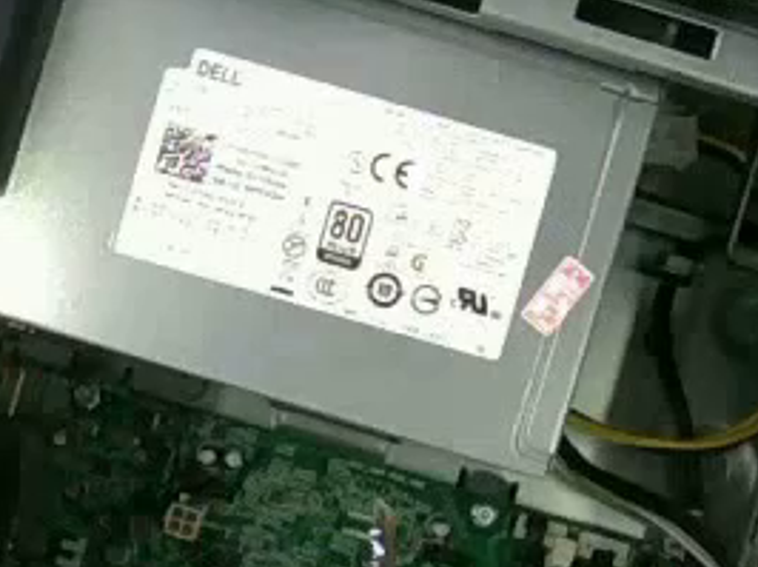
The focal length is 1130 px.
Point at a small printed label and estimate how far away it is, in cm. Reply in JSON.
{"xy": [548, 309], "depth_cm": 22.2}
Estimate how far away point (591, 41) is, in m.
0.220
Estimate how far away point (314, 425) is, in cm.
36.2
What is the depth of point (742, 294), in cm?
37.1
